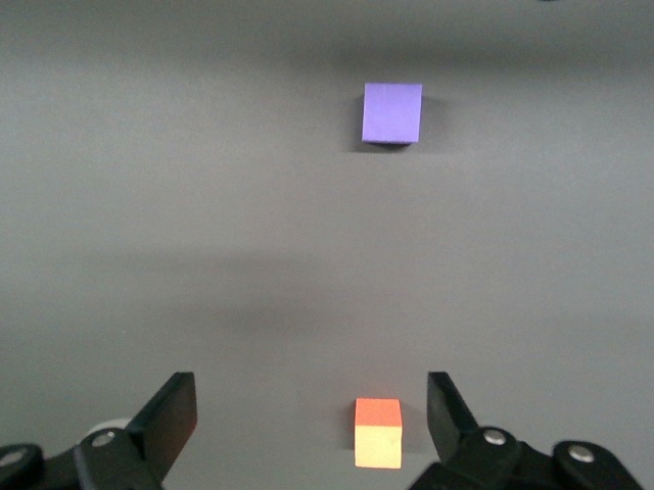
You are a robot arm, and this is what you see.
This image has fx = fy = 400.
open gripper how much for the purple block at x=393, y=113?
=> 6.1cm
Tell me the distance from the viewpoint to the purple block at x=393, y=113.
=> 42.5cm
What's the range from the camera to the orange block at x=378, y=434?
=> 50.6cm
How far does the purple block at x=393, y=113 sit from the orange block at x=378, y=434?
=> 39.3cm
